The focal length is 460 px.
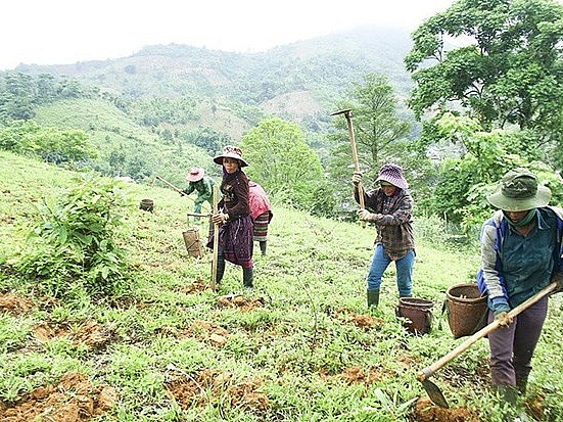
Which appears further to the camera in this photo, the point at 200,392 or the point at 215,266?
the point at 215,266

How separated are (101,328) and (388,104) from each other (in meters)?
21.0

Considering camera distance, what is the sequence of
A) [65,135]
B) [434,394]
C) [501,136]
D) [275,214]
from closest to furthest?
[434,394], [501,136], [275,214], [65,135]

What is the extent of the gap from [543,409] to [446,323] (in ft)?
5.37

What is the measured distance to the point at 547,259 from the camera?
9.40 ft

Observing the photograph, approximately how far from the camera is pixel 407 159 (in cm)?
2229

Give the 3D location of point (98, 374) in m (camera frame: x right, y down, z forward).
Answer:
(-1.29, 1.16, 3.31)

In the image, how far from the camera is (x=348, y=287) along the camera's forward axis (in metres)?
5.89

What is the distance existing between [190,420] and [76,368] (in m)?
1.00

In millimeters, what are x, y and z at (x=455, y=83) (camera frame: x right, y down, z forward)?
(5369, -3946, 14196)

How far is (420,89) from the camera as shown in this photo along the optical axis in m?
14.3

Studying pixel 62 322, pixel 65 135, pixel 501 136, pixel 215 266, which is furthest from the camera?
pixel 65 135

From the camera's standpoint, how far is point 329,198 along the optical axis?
20.2m

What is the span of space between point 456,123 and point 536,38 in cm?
839

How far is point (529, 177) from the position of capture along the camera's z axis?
9.10 feet

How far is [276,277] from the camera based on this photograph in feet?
20.1

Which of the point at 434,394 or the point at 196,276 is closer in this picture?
the point at 434,394

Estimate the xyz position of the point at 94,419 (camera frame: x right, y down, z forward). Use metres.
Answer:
(-1.12, 1.25, 2.81)

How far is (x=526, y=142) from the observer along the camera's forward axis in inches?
463

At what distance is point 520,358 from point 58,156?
3032 centimetres

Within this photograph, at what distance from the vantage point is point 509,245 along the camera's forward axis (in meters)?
2.92

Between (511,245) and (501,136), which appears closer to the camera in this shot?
(511,245)

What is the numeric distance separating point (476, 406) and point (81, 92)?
71.1 meters
